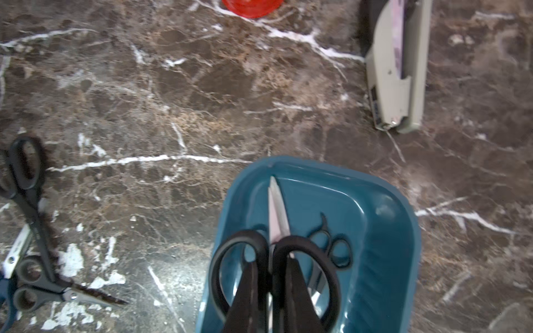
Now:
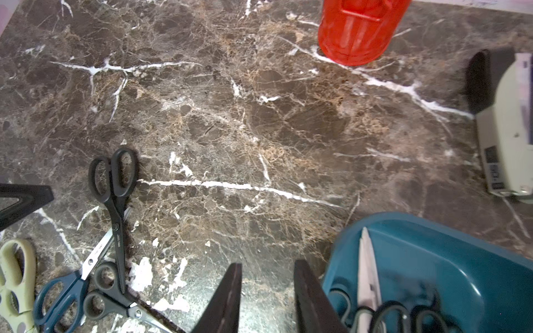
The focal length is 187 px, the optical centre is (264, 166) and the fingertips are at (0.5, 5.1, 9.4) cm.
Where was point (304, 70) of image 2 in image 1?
[207, 27]
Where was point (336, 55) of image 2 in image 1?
[236, 7]
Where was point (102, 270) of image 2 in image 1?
[26, 265]
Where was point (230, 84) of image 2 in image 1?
[131, 50]
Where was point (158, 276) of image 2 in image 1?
[89, 258]
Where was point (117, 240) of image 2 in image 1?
[35, 233]
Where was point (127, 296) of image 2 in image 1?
[59, 283]
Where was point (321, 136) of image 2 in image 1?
[230, 96]
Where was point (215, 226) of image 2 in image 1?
[137, 201]
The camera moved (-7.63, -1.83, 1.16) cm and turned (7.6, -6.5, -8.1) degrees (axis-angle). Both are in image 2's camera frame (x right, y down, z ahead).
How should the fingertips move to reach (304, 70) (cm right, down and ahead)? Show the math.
Same point in image 1: (207, 27)
Lens distortion: small
Corrected for the turn = (207, 27) rotated by (-7.6, 6.5, 8.1) degrees = (249, 60)
Shift in x = 249 - 304 = -55 px
Pixels from centre = 249 - 264 = -15 px
Depth = (focal length * move right - pixels from centre * move ahead) / shift = (187 * (-7.63) - (-15) * 1.16) / (-55) = (-1426.81 - (-17.4)) / (-55) = -1409.41 / (-55) = 25.6 cm
Right of the camera ≈ 5.5 cm
Down from the camera ≈ -12.2 cm
Offset = (right, down, depth) - fingertips = (5.5, -12.2, 25.6) - (0.5, 5.1, 9.4) = (5.0, -17.3, 16.2) cm
Between the fingers? no
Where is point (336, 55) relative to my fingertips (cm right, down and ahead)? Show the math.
Same point in image 1: (236, 7)
Lens distortion: small
Corrected for the turn = (236, 7) rotated by (-7.6, 6.5, 8.1) degrees = (278, 45)
Shift in x = 278 - 336 = -58 px
Pixels from centre = 278 - 264 = 14 px
Depth = (focal length * move right - pixels from centre * move ahead) / shift = (187 * (-7.63) - 14 * 1.16) / (-58) = (-1426.81 - 16.24) / (-58) = -1443.05 / (-58) = 24.9 cm
Right of the camera ≈ 9.6 cm
Down from the camera ≈ -13.8 cm
Offset = (right, down, depth) - fingertips = (9.6, -13.8, 24.9) - (0.5, 5.1, 9.4) = (9.1, -18.9, 15.5) cm
Between the fingers? no
